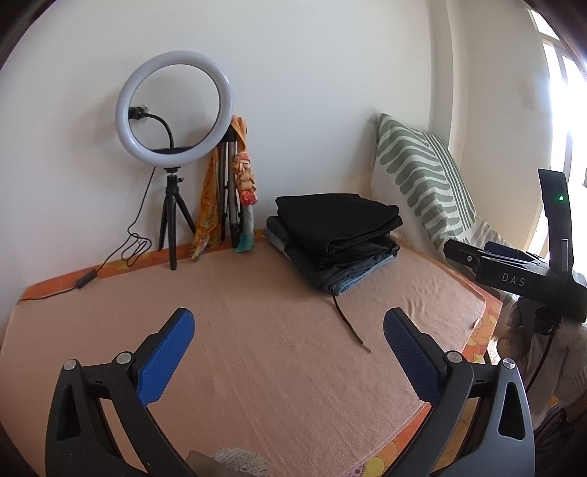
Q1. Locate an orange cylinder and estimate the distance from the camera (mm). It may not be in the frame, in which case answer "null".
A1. null

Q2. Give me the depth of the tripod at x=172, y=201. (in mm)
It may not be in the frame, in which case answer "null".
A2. 443 mm

